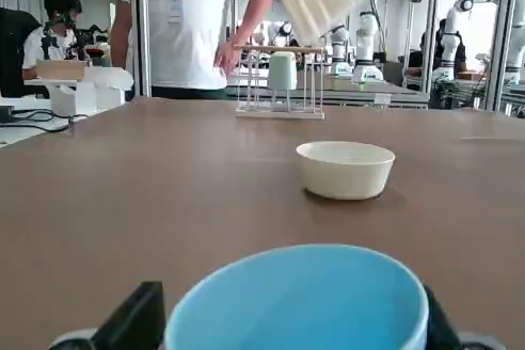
[INFO] left-right and up-down from the tool axis to the blue cup at pixel (298, 330) (centimetres; use signs: + is right and up): [+0.4, -1.4]
[INFO] range to the blue cup at pixel (298, 330) (centimetres): 15.2
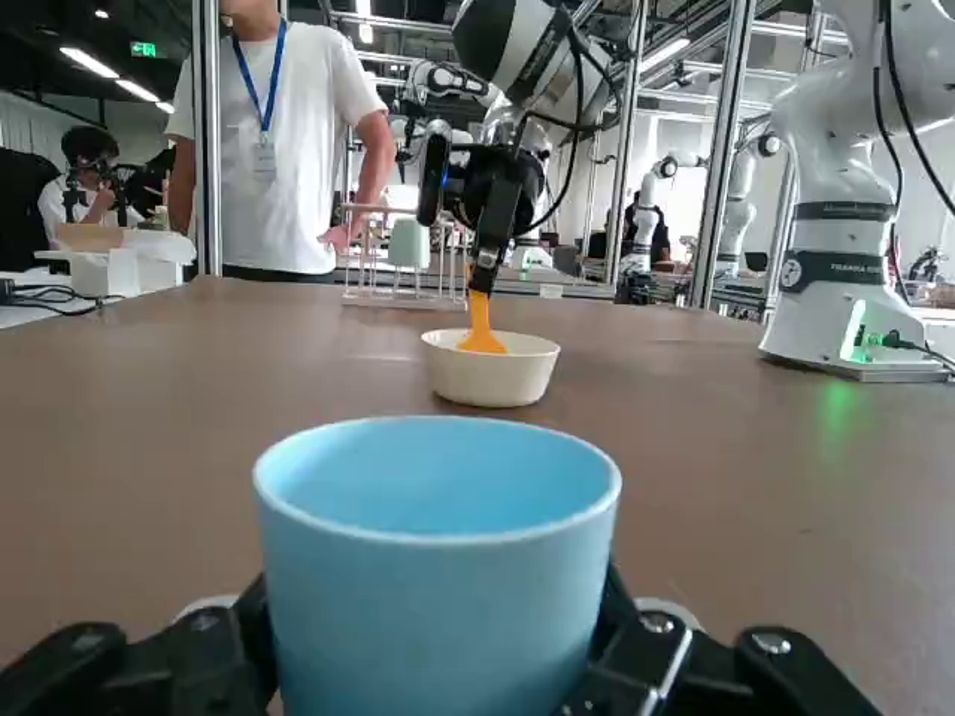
[INFO] range to the cup at pixel (436, 567) (centimetres): 8.4
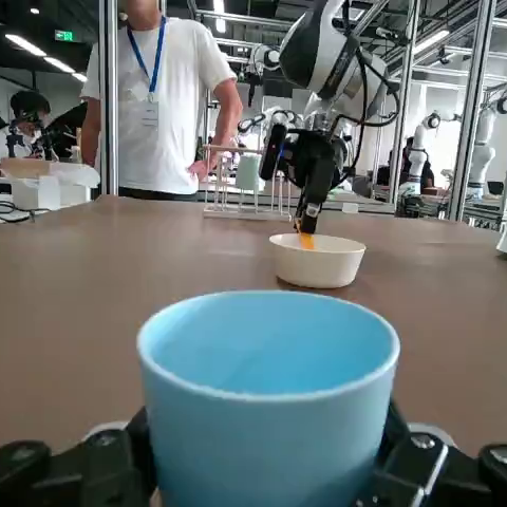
[INFO] range to the cup at pixel (269, 405) (centimetres): 8.2
